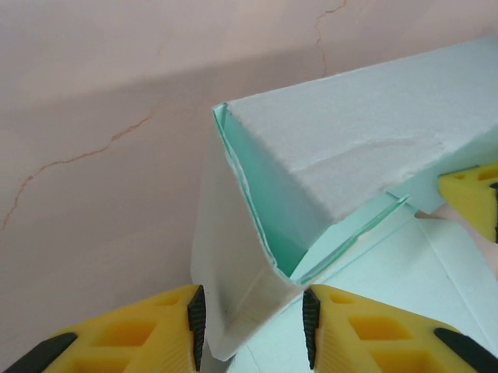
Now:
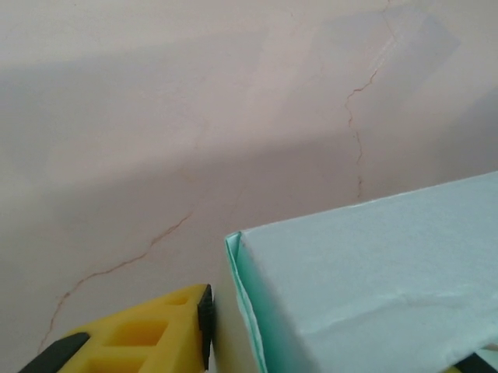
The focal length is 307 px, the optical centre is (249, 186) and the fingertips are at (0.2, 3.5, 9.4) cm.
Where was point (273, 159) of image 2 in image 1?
[236, 71]
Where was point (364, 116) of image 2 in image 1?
[333, 37]
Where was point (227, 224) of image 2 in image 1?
[188, 124]
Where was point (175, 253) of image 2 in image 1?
[135, 148]
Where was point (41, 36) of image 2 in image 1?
out of view
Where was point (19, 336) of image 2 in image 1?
out of view
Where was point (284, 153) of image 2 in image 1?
[247, 66]
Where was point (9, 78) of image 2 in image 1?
out of view
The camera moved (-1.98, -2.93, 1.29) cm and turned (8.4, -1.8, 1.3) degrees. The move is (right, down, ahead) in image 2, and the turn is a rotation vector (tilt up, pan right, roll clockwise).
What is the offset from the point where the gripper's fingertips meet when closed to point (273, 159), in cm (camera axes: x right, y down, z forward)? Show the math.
Same point in image 1: (236, 71)
Lens distortion: small
With the camera's turn undone = (236, 71) rotated by (-8.4, 1.8, -1.3) degrees = (244, 120)
Disparity in y = 120 − 159 = -39 px
Pixels from centre = 120 − 186 = -66 px
Depth = (focal length × move down − pixels from centre × move ahead) / disparity = (307 × (-2.93) − (-66) × 1.29) / (-39) = (-899.51 − (-85.14)) / (-39) = -814.37 / (-39) = 20.9 cm
Right of the camera = (x − centre x) × depth / focal length = (273 − 249) × 20.9 / 307 = 1.6 cm
Down from the camera = (y − centre y) × depth / focal length = (159 − 186) × 20.9 / 307 = -1.8 cm
Offset = (right, down, depth) − fingertips = (1.6, -1.8, 20.9) − (0.2, 3.5, 9.4) = (1.4, -5.3, 11.5) cm
Would the fingertips close on that exact spot? no
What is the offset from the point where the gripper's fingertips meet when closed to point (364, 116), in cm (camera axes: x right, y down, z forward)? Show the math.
Same point in image 1: (333, 37)
Lens distortion: small
With the camera's turn undone = (333, 37) rotated by (-8.4, 1.8, -1.3) degrees = (336, 86)
Disparity in y = 86 − 116 = -30 px
Pixels from centre = 86 − 186 = -100 px
Depth = (focal length × move down − pixels from centre × move ahead) / disparity = (307 × (-2.93) − (-100) × 1.29) / (-30) = (-899.51 − (-129)) / (-30) = -770.51 / (-30) = 25.7 cm
Right of the camera = (x − centre x) × depth / focal length = (364 − 249) × 25.7 / 307 = 9.6 cm
Down from the camera = (y − centre y) × depth / focal length = (116 − 186) × 25.7 / 307 = -5.9 cm
Offset = (right, down, depth) − fingertips = (9.6, -5.9, 25.7) − (0.2, 3.5, 9.4) = (9.4, -9.4, 16.3) cm
Would the fingertips close on that exact spot? no
